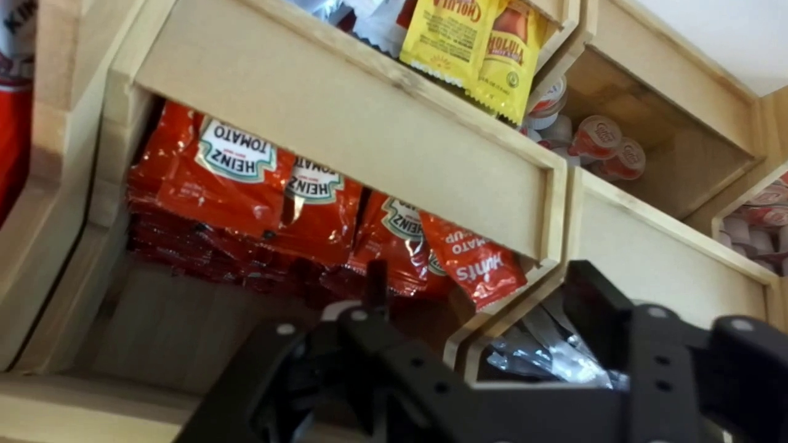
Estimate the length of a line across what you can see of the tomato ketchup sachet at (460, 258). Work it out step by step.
Actual size: about 1.9 cm
Edges: (446, 270), (486, 238)
Size in pixels = sqrt((486 - 446)^2 + (270 - 238)^2) = 51 px
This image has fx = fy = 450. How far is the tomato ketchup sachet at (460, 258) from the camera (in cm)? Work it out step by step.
Distance = focal length * actual size / size in pixels = 450 * 1.9 / 51 = 16.8 cm
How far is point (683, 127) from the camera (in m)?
0.33
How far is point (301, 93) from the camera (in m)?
0.14
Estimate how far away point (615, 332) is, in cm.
12.8
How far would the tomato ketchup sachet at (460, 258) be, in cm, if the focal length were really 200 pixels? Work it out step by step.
Distance = focal length * actual size / size in pixels = 200 * 1.9 / 51 = 7.5 cm
